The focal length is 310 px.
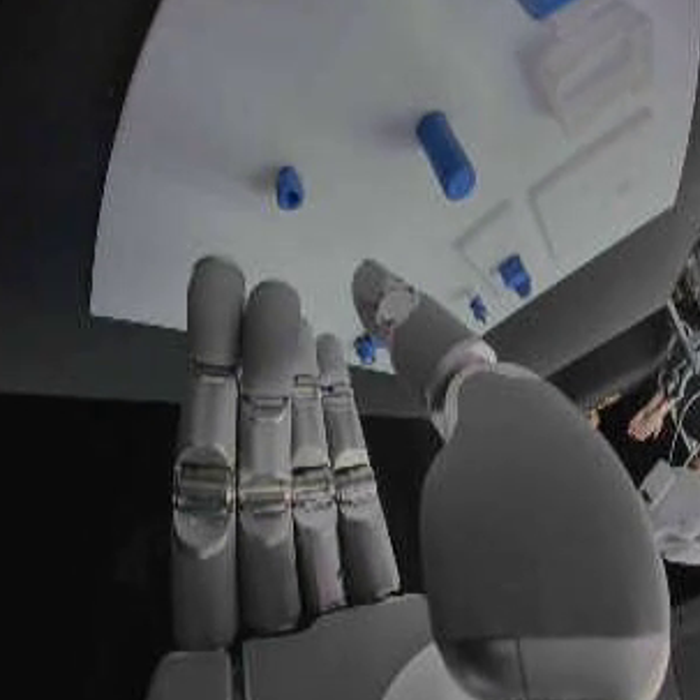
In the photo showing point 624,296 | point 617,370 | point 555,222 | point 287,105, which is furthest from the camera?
point 617,370

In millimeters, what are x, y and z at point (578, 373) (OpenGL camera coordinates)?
(1012, -47, -1144)

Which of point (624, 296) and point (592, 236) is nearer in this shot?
point (592, 236)

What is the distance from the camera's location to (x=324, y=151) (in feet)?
0.507

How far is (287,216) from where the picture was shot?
0.180m

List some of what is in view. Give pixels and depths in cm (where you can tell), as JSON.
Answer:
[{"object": "small stud", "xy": [292, 185], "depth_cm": 14.5}, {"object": "board", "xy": [271, 51]}, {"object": "pin", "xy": [444, 158], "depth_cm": 12.9}]

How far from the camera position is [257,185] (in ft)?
0.523

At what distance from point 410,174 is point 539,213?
4.70 inches

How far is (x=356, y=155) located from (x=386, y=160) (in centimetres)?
1.8

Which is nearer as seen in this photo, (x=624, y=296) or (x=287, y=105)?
(x=287, y=105)

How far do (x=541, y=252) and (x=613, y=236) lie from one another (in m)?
0.102

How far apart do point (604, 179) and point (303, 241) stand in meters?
0.233

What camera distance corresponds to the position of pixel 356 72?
0.126m

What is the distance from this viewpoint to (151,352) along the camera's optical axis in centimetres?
23.9

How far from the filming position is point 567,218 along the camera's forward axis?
0.730 feet

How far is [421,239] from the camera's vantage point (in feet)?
0.733

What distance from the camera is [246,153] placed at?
143mm

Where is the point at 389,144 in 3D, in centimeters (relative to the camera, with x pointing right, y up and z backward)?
(1.8, 9.1, -15.9)
